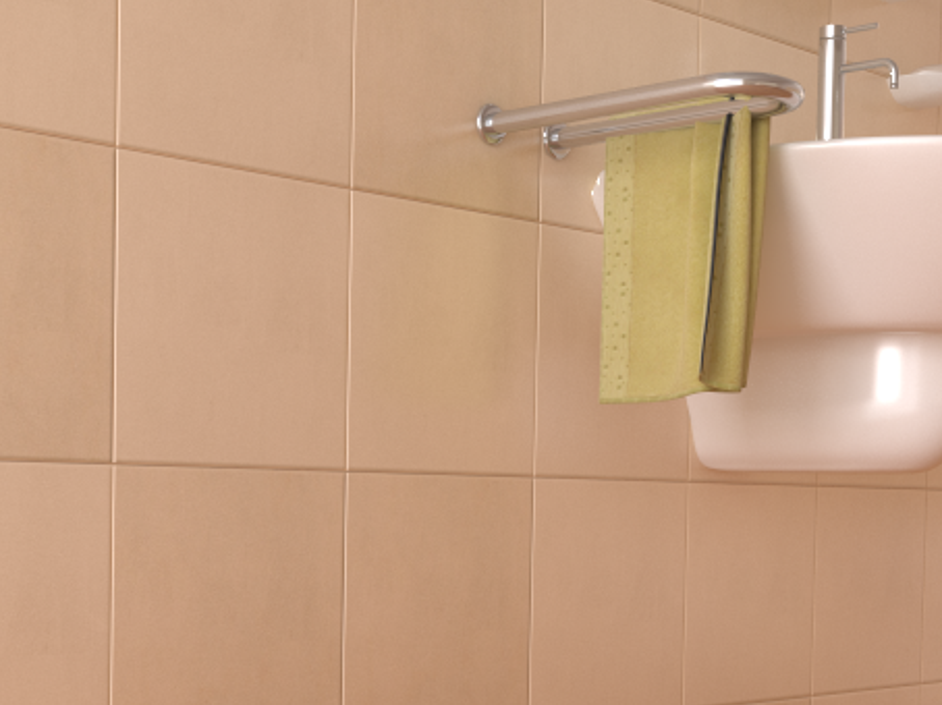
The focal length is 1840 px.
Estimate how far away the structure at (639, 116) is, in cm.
179.3
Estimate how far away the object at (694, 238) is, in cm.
183.7
